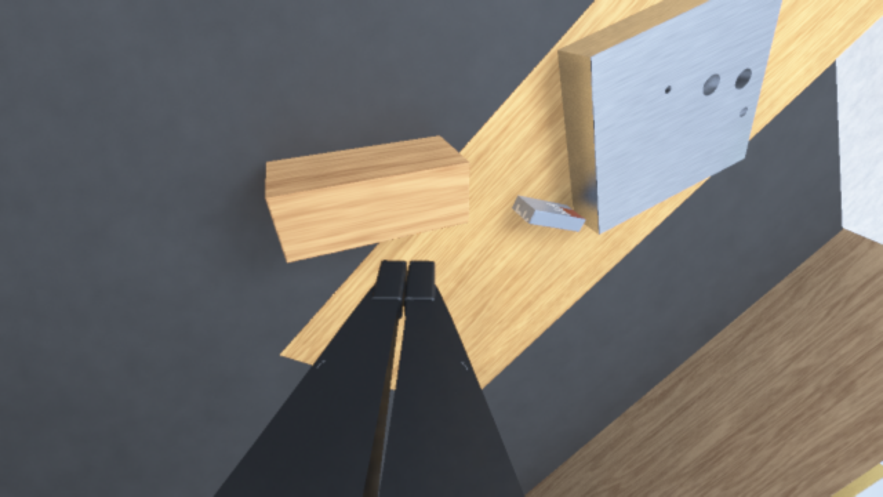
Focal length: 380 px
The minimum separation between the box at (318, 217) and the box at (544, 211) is 7 cm.
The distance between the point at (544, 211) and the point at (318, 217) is 17 cm.
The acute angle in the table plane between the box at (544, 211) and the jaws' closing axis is 19°.
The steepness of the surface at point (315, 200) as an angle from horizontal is 0°.
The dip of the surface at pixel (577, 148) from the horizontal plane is 90°.
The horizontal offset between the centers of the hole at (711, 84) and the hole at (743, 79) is 3 cm.
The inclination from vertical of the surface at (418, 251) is 90°.
